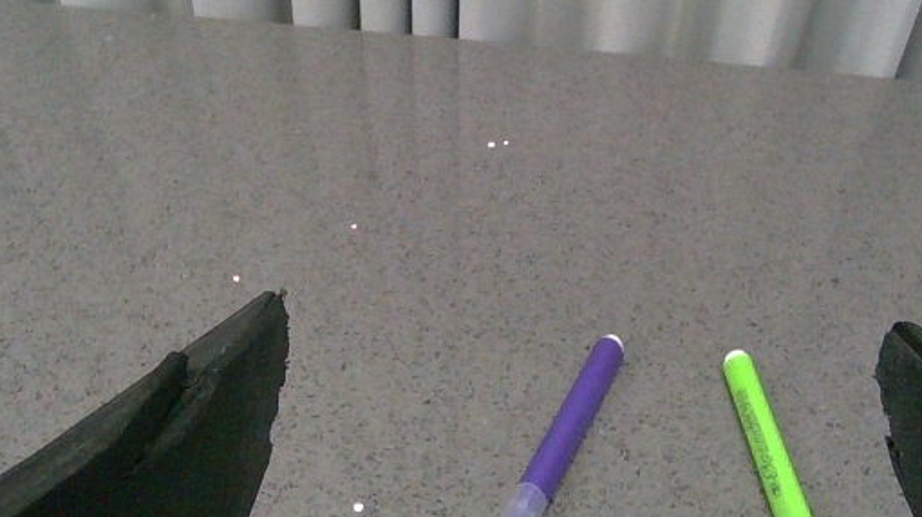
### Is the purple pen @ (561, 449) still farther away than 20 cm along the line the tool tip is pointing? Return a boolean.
false

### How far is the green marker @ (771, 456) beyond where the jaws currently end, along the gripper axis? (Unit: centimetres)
13.7 cm ahead.

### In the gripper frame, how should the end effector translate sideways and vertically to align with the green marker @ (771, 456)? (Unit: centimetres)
You'd move 10.7 cm to the right and 20.4 cm down.

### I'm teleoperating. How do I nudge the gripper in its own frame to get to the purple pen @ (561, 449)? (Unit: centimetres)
Using the gripper's own axes, the move from the fingertips to the purple pen @ (561, 449) is 1.2 cm to the right, 19.9 cm down and 13.8 cm forward.

